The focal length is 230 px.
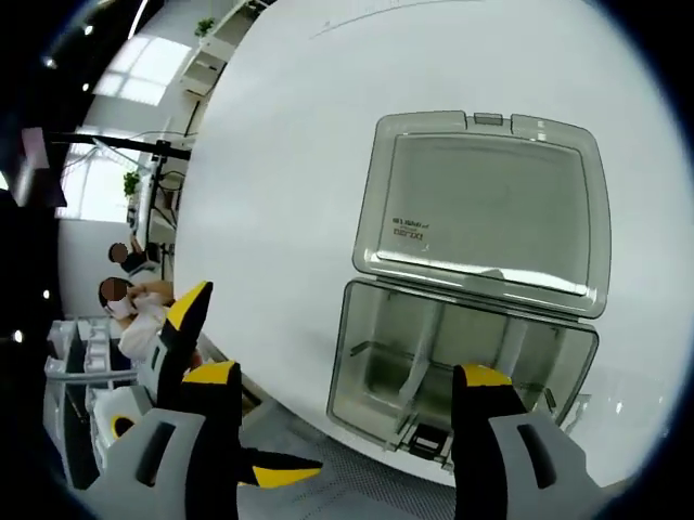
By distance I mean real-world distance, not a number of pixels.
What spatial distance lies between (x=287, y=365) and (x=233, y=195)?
0.26m

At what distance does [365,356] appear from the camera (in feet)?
0.61

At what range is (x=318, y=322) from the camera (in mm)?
218

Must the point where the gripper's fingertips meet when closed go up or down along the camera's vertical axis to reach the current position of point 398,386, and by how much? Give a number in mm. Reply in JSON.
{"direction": "down", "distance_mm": 39}

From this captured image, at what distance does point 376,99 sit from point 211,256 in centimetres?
35.6

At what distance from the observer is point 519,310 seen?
90 mm

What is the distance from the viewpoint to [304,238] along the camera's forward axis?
0.749 feet

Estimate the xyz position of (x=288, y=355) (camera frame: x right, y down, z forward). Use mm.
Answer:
(-68, 104, 244)

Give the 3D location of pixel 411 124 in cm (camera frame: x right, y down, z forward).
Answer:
(4.4, -9.9, 13.4)

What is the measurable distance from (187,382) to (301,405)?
0.632 ft

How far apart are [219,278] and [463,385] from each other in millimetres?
370

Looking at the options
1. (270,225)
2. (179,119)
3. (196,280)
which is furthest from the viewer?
(179,119)

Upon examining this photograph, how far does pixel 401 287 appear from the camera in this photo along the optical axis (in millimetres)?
127

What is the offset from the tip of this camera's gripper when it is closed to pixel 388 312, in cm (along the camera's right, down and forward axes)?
(2.8, -2.4, 5.1)

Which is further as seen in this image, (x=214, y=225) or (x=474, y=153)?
(x=214, y=225)

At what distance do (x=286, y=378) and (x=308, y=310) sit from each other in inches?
3.99

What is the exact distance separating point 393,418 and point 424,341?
0.08 meters

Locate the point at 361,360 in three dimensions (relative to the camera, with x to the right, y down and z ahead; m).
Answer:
(0.011, 0.077, 0.175)

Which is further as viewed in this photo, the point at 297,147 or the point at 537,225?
the point at 297,147

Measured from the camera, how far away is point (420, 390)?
0.519 ft

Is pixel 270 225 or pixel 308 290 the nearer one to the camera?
pixel 308 290

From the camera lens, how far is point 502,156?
107 mm

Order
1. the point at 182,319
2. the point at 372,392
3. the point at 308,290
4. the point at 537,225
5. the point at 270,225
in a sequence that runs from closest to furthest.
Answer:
the point at 537,225, the point at 182,319, the point at 372,392, the point at 308,290, the point at 270,225

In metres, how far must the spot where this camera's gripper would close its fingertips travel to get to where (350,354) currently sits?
0.03

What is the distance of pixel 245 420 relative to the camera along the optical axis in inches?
9.08

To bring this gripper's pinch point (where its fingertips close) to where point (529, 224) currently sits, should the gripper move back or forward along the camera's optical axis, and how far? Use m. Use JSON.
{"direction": "back", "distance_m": 0.026}

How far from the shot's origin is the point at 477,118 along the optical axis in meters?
0.11
